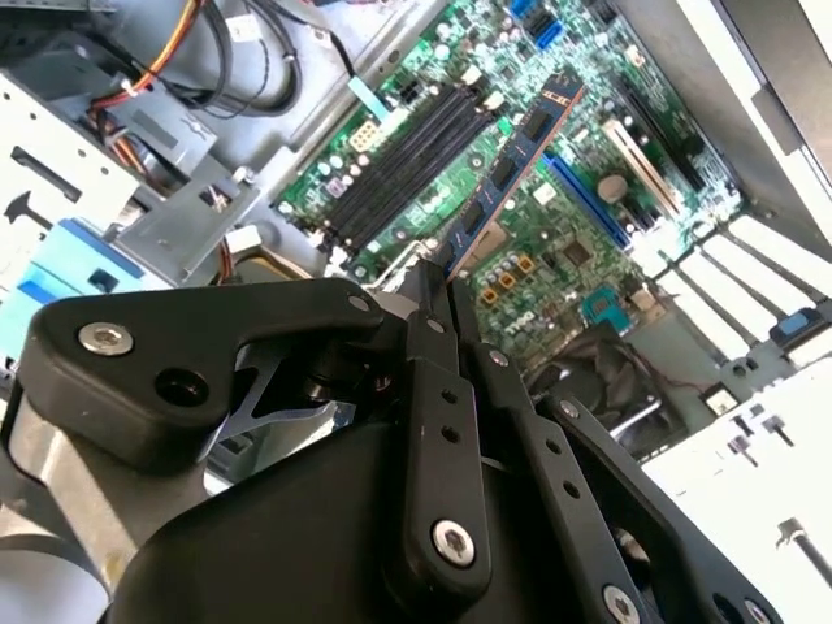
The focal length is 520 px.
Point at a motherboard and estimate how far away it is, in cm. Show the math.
Position in the image: (631, 182)
Edge pixels: (398, 68), (642, 283)
Span in the image = √((642 - 398)² + (283 - 68)²) = 325 px
True span ≈ 23.5 cm
Depth = focal length × true span / span in the image = 520 × 23.5 / 325 = 37.6 cm
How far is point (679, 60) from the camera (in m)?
0.291
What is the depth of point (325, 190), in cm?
36.2
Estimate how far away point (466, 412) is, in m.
0.089
